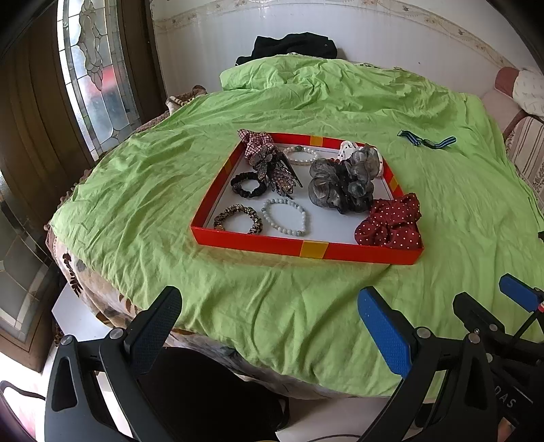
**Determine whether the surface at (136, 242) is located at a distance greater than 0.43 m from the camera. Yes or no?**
No

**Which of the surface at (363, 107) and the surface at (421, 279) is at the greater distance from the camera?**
Of the surface at (363, 107) and the surface at (421, 279), the one with the larger depth is the surface at (363, 107).

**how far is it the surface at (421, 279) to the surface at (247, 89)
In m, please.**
A straight line from the surface at (421, 279) to the surface at (247, 89) would be 0.759 m long.

